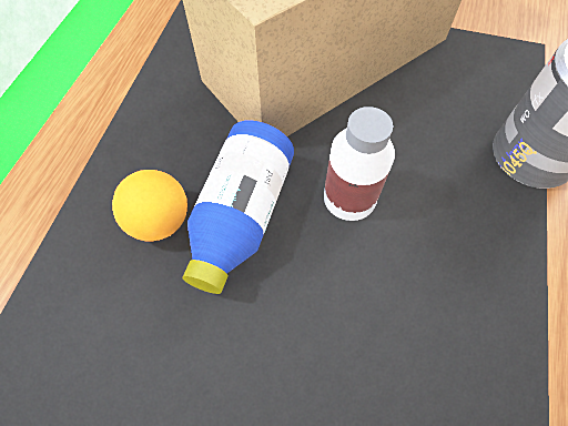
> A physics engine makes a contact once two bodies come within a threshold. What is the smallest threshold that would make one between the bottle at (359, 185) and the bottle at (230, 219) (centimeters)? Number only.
3
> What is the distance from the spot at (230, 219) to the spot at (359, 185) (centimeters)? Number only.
10
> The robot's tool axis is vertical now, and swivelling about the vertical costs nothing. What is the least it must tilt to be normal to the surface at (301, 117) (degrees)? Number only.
90
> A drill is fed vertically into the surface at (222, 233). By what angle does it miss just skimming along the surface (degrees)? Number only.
56
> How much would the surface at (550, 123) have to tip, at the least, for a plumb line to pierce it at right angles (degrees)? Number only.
90
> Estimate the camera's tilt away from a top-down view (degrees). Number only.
27
